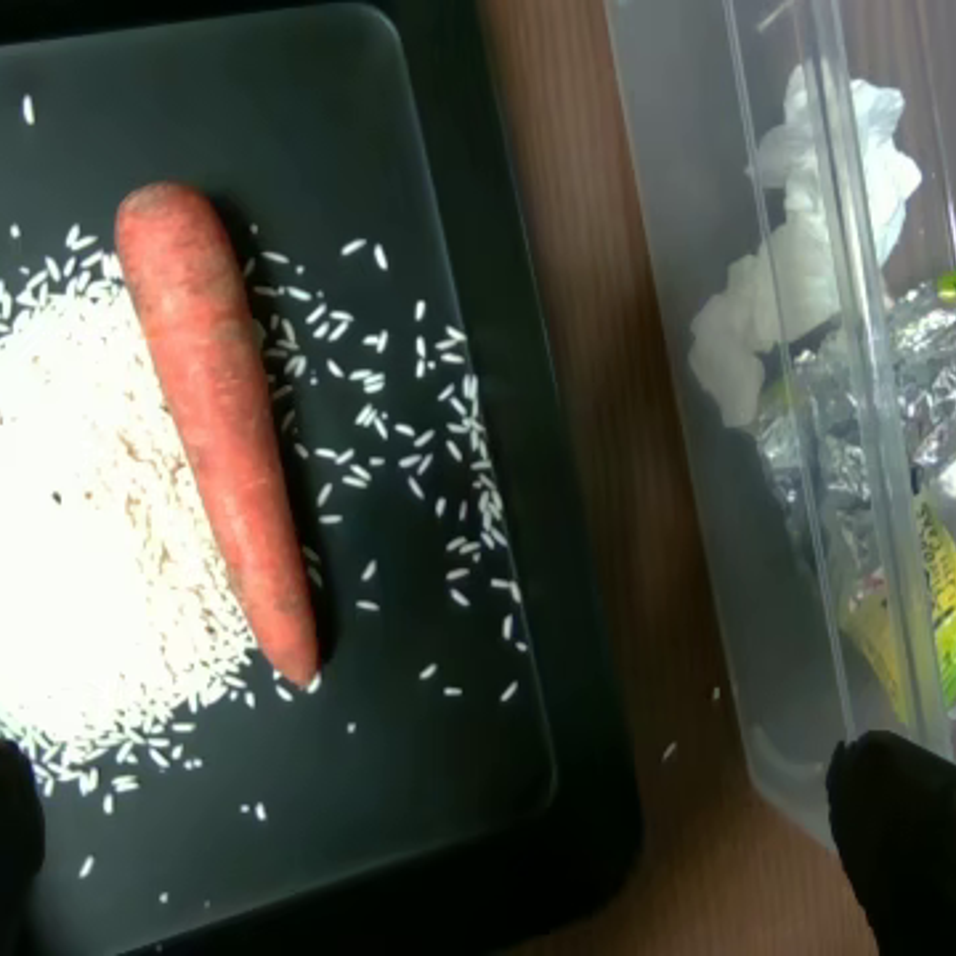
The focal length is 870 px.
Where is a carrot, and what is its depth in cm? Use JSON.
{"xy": [171, 237], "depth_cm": 21.6}
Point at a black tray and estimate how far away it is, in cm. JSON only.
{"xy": [442, 837], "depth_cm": 26.7}
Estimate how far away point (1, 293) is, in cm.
22.7
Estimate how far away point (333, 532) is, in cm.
25.1
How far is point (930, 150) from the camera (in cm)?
29.0
